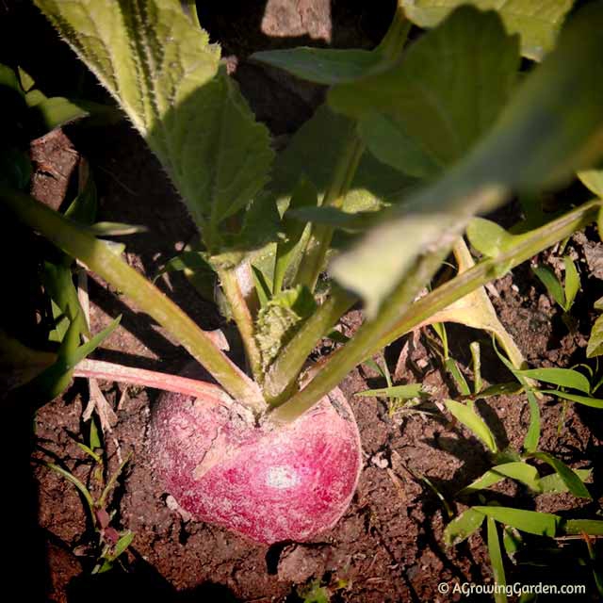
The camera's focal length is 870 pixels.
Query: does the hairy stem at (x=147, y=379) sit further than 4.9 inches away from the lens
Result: Yes
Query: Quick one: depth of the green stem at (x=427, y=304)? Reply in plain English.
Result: That's 7.3 inches.
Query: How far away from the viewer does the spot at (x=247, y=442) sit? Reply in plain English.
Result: The spot at (x=247, y=442) sits about 8.3 inches away.
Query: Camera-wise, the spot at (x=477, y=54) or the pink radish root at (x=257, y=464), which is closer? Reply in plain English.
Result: The spot at (x=477, y=54) is nearer.
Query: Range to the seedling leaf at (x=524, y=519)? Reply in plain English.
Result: I'd say 9.0 inches.
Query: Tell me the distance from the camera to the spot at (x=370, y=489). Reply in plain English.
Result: The camera is 9.7 inches from the spot at (x=370, y=489).
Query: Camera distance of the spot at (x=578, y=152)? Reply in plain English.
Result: That's 4.2 inches.
